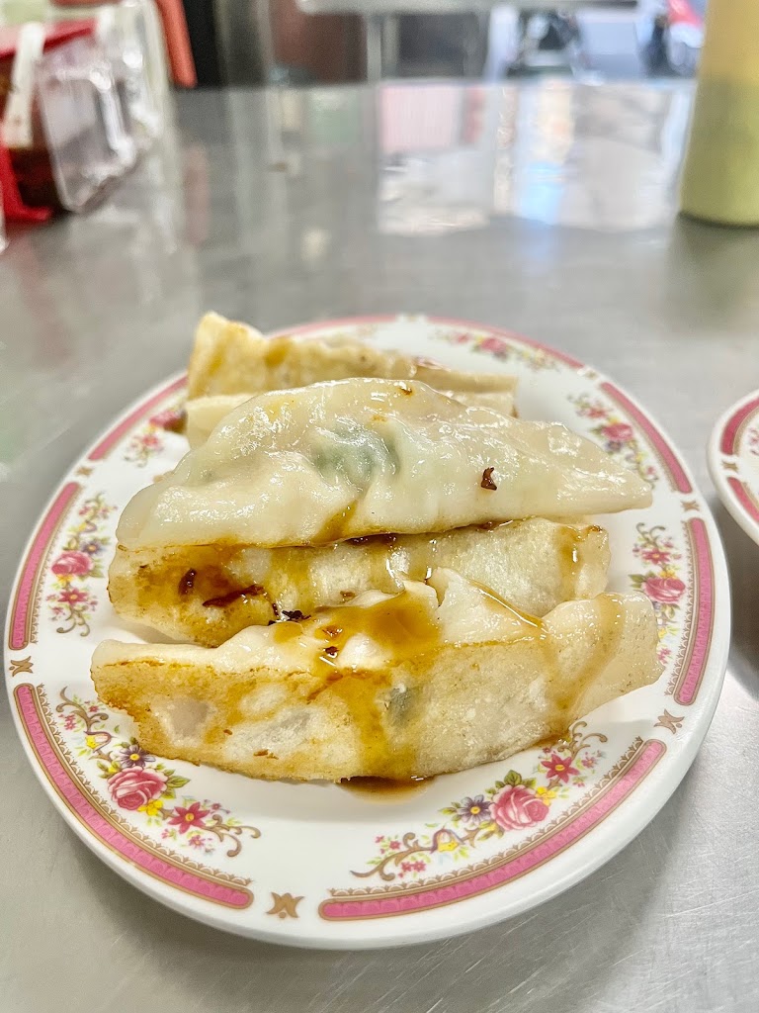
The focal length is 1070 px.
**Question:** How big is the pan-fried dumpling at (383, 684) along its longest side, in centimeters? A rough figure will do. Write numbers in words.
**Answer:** ten centimetres

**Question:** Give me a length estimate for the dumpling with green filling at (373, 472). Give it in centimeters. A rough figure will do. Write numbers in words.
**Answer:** eleven centimetres

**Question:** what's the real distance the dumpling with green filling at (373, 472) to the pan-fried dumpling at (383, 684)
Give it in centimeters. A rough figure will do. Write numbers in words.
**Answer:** five centimetres

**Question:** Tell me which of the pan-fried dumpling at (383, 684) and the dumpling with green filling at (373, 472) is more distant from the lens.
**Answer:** the dumpling with green filling

